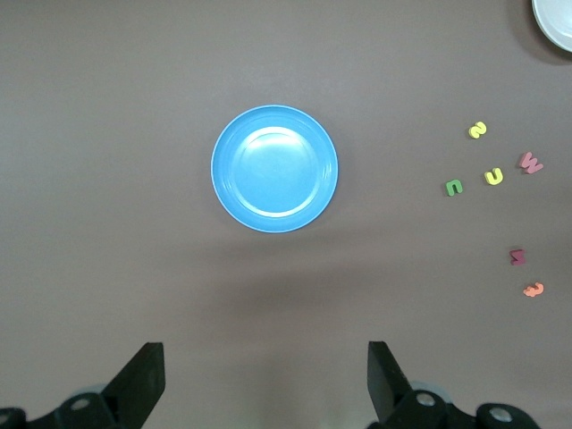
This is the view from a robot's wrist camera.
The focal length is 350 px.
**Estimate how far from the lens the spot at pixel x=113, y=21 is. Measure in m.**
0.524 m

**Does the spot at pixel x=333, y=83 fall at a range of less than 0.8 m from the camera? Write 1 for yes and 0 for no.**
1

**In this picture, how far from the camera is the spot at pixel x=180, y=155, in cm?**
55.8 cm

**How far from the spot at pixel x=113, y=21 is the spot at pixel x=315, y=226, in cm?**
44.6 cm

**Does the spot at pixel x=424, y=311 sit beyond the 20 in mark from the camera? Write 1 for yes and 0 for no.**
1

